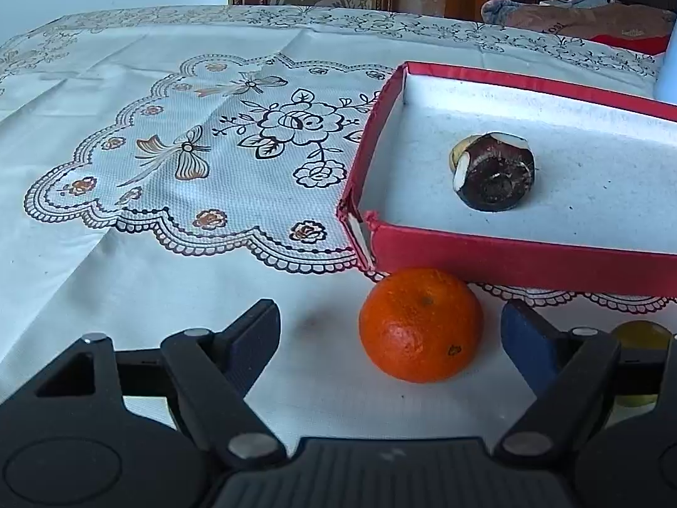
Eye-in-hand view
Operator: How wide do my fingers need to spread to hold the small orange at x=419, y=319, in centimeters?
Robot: 4.3 centimeters
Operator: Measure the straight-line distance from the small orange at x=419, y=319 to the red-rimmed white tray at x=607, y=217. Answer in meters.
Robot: 0.159 meters
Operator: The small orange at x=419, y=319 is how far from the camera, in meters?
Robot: 0.151 meters
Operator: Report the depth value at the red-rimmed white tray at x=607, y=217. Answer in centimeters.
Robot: 25.5 centimeters
